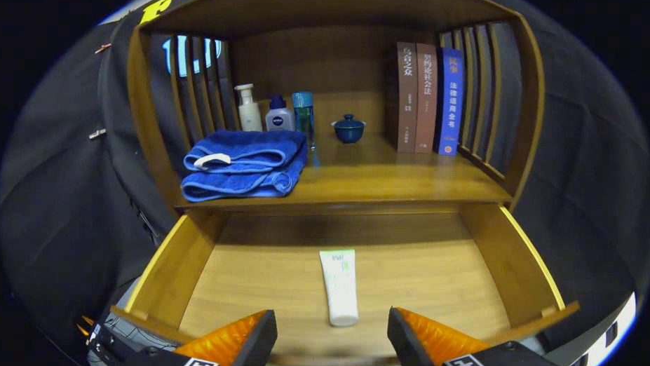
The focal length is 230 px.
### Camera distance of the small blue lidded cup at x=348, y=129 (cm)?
Depth: 47.4 cm.

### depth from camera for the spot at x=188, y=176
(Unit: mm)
Estimated at 313 mm.

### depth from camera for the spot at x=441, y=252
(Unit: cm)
Around 33.6 cm.

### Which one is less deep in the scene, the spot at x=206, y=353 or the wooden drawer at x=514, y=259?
The spot at x=206, y=353, it seems.

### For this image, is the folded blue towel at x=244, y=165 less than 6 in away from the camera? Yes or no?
no

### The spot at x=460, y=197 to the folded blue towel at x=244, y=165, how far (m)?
About 0.315 m apart.

